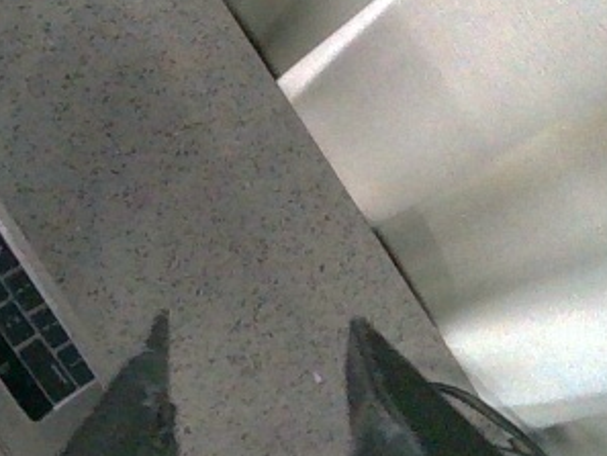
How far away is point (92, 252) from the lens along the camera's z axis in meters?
0.366

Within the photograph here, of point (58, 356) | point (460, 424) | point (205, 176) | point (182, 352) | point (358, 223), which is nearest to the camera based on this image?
point (460, 424)

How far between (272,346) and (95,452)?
327 mm

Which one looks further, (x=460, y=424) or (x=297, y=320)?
(x=297, y=320)

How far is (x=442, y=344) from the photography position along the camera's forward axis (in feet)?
1.474

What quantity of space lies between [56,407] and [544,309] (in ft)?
0.730

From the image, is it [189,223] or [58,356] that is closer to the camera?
[58,356]

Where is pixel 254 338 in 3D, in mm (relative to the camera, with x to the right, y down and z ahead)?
(-24, 52, 395)

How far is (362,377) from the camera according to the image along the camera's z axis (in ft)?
0.310

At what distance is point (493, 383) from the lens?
1.404ft

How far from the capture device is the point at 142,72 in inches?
15.97

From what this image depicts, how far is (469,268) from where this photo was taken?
454 millimetres

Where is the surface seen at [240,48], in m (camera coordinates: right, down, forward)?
(-0.035, -0.099, 0.441)

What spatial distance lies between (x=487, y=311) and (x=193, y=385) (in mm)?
157

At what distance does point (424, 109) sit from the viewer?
1.228 ft

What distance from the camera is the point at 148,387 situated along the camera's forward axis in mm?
82

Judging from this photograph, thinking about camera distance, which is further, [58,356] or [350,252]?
[350,252]

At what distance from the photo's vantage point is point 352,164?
43.4 centimetres

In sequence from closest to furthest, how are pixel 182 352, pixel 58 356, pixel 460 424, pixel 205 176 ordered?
pixel 460 424 → pixel 58 356 → pixel 182 352 → pixel 205 176

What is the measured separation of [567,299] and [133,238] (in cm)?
19.6

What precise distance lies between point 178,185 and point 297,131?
0.261ft

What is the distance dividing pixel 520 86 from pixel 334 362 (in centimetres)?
16.2

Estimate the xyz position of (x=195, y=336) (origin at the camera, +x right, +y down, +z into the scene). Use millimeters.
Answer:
(-51, 50, 380)
